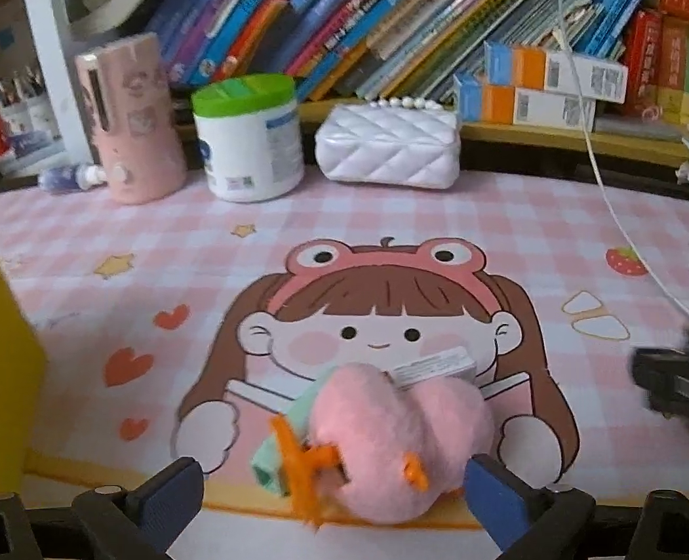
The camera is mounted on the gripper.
Question: Along the viewing direction, how far away is the spot at pixel (251, 69)? Answer in centimeters.
Answer: 53.5 cm

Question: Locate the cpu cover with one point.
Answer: Not in frame

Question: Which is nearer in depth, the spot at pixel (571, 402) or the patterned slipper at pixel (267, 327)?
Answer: Patterned slipper not found

Question: Compute the depth of the small white box at pixel (434, 365) in camera coordinates. Answer in centimeters.
Answer: 22.2 cm

Question: How far from the camera would you say the cartoon desk mat at pixel (140, 215) is? Answer in centimeters.
Answer: 44.1 cm

